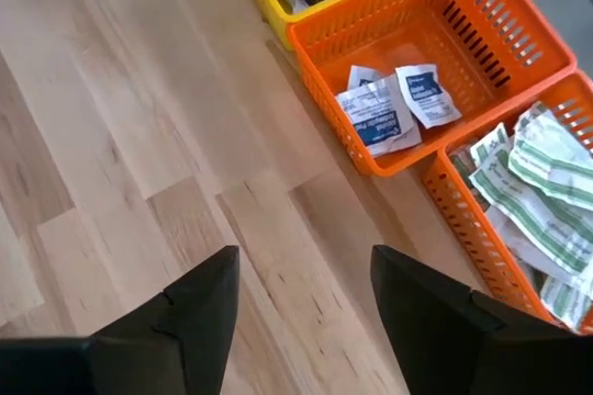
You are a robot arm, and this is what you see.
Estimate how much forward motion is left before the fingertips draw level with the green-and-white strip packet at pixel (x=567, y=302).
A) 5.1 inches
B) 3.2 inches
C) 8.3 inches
B
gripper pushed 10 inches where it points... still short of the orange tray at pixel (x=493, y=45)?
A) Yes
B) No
B
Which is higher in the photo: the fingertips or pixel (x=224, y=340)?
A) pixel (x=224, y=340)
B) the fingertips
B
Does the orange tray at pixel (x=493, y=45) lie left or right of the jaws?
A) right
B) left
A
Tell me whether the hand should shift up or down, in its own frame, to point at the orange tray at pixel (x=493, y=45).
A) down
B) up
B
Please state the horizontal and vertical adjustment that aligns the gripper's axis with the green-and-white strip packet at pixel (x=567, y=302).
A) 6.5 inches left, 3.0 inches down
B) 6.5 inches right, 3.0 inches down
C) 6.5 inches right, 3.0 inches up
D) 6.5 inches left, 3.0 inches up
B
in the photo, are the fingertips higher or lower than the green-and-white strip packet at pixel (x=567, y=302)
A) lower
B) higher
B
